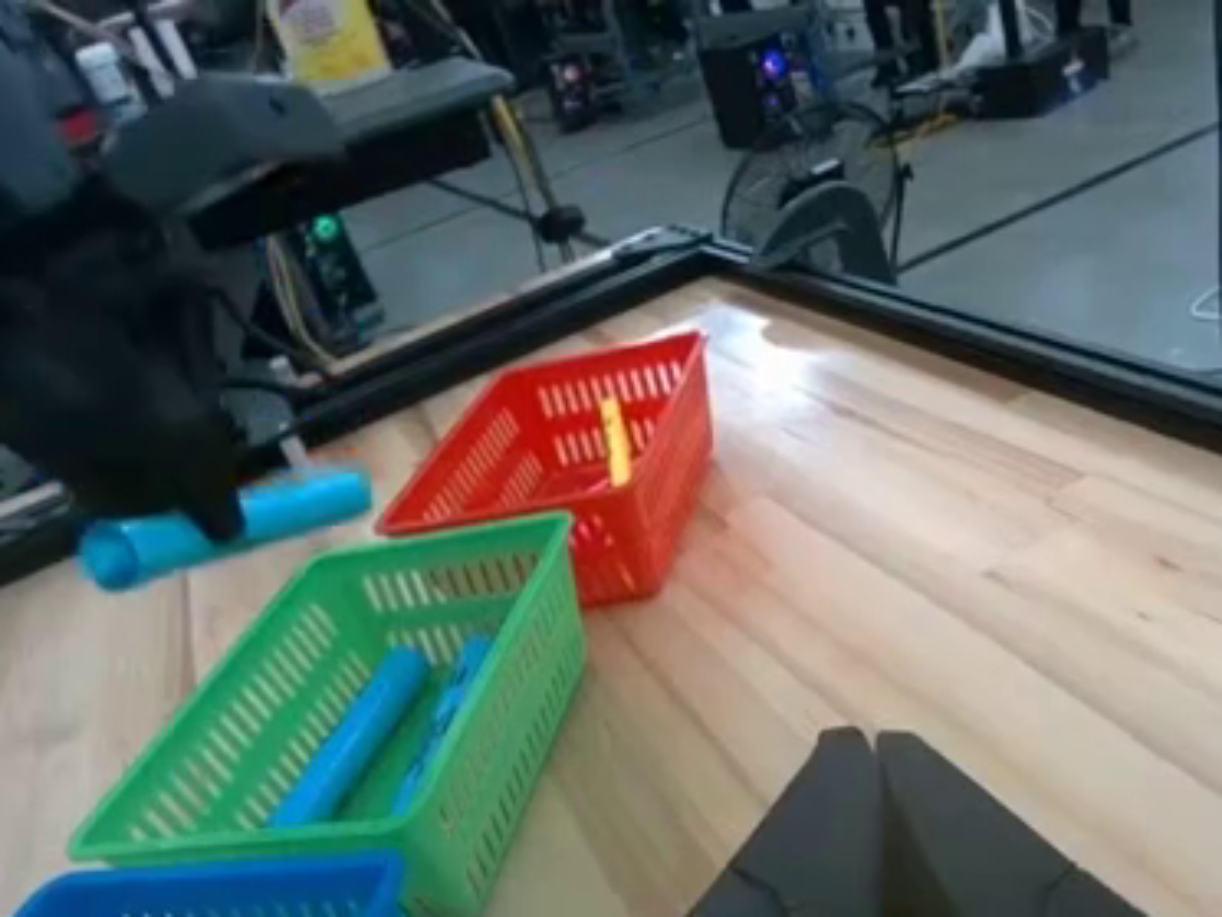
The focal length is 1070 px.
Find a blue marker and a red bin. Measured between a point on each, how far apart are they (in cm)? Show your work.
Blue marker: at (139, 547), depth ≈ 28.9 cm
Red bin: at (520, 461), depth ≈ 52.6 cm
Difference across the image ≈ 7.3 cm
Depth difference = 52.6 - 28.9 = 23.7 cm
Distance = √(difference across the image² + depth difference²) = √(7.3² + 23.7²) = 24.8 cm
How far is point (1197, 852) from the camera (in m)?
0.267
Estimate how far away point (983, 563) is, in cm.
39.3
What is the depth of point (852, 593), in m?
0.398
